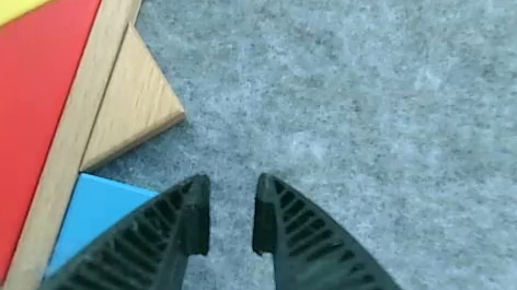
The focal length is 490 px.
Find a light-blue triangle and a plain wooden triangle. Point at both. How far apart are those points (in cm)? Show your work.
Light-blue triangle: pixel (102, 200), depth ~ 13.7 cm
Plain wooden triangle: pixel (141, 106), depth ~ 14.4 cm
Difference across the image ~ 2.8 cm
Depth difference = 14.4 - 13.7 = 0.7 cm
Distance = sqrt(difference across the image**2 + depth difference**2) = sqrt(2.8**2 + 0.7**2) = 2.9 cm
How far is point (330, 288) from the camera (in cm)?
9.0
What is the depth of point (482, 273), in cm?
14.1
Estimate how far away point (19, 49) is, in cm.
14.7
